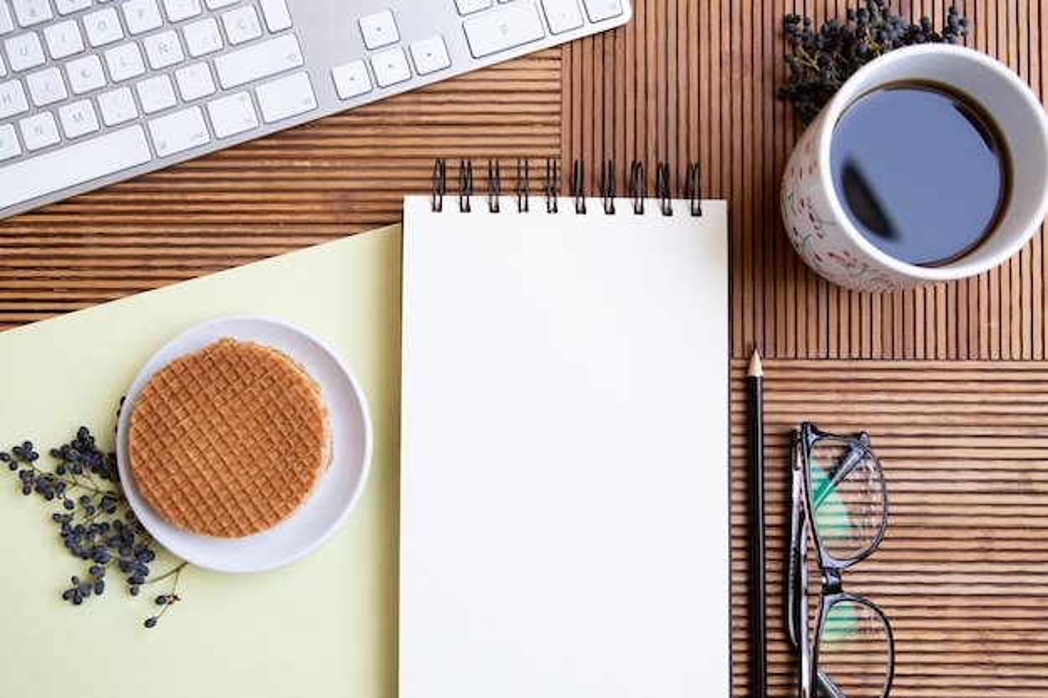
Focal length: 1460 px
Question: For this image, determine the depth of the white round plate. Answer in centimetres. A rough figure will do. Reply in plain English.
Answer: Somewhere near 68 centimeters.

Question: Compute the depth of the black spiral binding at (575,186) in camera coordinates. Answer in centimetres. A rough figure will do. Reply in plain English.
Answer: Approximately 68 centimeters.

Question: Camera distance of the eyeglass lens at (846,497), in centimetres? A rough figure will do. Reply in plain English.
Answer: Depth: 68 centimeters.

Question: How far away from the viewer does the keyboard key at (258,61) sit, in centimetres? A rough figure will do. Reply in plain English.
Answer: It's 68 centimeters away.

